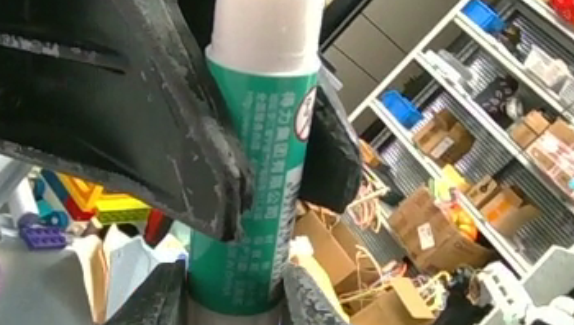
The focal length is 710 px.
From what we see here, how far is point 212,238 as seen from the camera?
127 millimetres

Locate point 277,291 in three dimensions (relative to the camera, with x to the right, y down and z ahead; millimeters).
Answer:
(-2, 25, 135)

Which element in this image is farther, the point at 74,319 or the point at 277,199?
the point at 74,319

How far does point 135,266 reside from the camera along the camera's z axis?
0.99 metres

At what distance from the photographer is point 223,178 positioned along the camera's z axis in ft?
0.37

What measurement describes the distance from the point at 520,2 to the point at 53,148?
4.46m

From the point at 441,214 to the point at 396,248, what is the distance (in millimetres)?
363

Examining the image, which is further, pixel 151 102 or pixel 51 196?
pixel 51 196

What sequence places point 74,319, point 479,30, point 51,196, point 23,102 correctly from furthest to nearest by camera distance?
point 479,30, point 51,196, point 74,319, point 23,102

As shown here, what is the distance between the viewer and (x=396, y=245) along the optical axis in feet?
13.24

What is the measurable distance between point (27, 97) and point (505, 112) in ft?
13.75

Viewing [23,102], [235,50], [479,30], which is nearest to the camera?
[235,50]

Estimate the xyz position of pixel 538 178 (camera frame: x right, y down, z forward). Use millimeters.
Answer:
(1318, 86, 3802)

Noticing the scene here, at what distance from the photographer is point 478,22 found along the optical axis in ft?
14.08

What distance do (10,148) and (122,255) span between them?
0.86m

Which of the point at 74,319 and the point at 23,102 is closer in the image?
the point at 23,102

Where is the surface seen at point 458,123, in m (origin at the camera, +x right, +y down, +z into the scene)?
(1.005, -0.224, 4.263)

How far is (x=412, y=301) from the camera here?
280.5cm

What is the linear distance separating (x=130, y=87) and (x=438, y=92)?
442.5 centimetres

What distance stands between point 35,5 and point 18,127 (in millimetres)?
27

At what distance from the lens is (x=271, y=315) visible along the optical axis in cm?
13.6

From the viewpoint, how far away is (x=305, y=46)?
0.12 m

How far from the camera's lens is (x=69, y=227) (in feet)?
3.14
